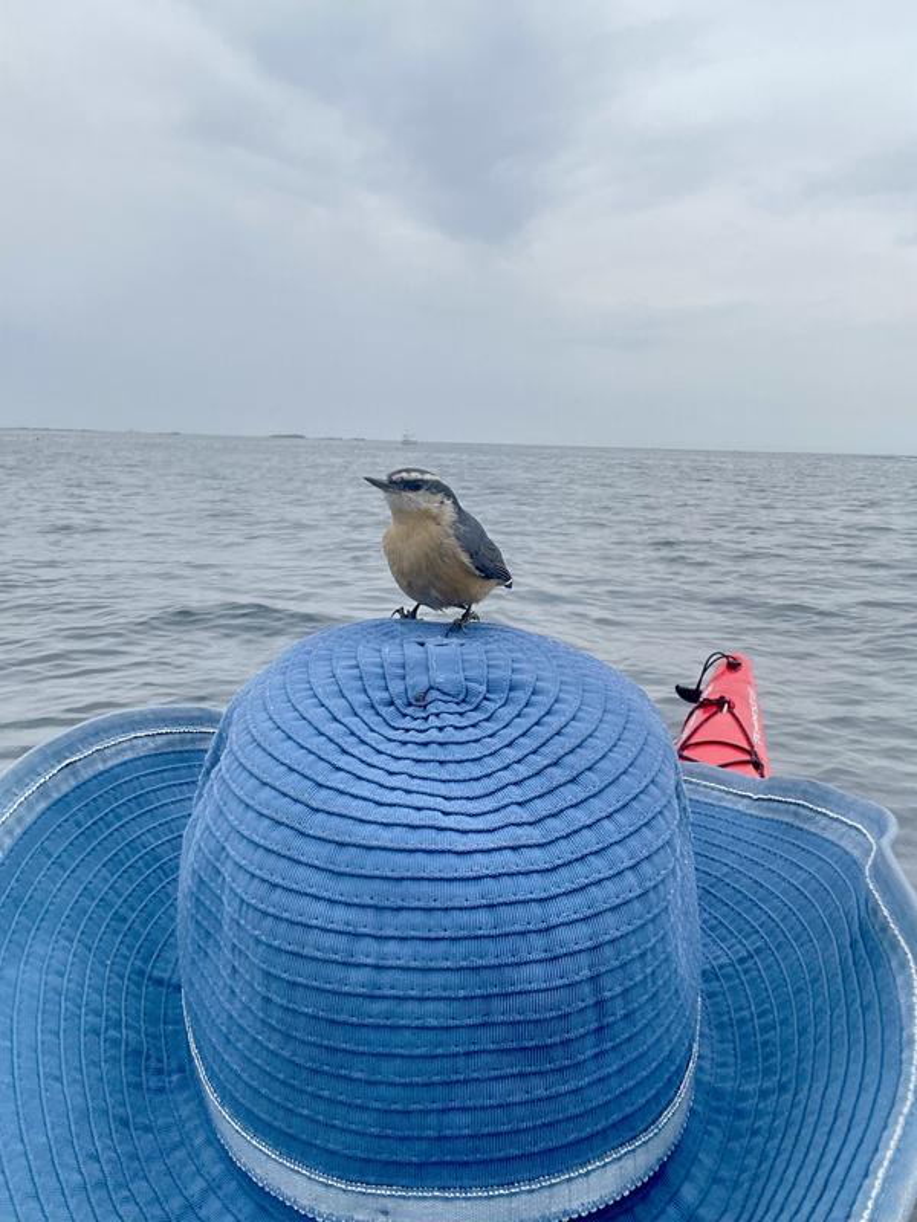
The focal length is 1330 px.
Test: the bird width greater than 3.5 in? (yes/no) -> No
i need the depth for the bird -> Around 21.2 in
